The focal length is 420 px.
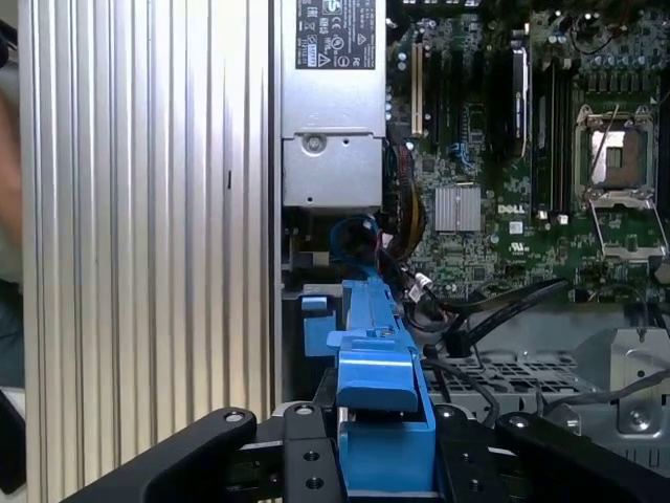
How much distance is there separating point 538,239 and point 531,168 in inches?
2.75

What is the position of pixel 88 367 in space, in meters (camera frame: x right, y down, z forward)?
(-0.259, 0.117, 0.429)

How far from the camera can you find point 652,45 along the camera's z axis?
1.294 feet

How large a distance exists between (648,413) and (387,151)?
299 mm

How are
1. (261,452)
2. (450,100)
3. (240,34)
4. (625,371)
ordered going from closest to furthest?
(261,452) < (625,371) < (450,100) < (240,34)

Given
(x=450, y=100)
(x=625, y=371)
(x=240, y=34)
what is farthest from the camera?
(x=240, y=34)

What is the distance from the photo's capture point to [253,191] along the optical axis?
1.408 feet

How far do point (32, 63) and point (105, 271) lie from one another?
22.8 cm

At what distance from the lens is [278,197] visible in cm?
25.8

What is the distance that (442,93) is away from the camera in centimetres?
39.7

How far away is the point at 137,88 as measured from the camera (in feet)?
1.392

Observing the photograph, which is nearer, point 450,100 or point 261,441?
point 261,441

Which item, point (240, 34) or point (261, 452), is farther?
point (240, 34)

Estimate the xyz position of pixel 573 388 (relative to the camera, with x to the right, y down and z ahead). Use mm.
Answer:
(198, 110, 342)

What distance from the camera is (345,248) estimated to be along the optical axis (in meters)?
0.342

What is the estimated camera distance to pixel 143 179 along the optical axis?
1.399 feet

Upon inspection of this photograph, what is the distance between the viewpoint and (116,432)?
0.434 meters

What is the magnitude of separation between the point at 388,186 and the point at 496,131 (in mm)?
106

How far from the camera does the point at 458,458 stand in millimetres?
91

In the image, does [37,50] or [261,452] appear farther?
[37,50]

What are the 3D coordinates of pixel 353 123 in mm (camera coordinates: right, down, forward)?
(11, -83, 258)

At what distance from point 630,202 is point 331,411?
40.8 cm

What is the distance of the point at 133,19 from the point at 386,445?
0.486 m
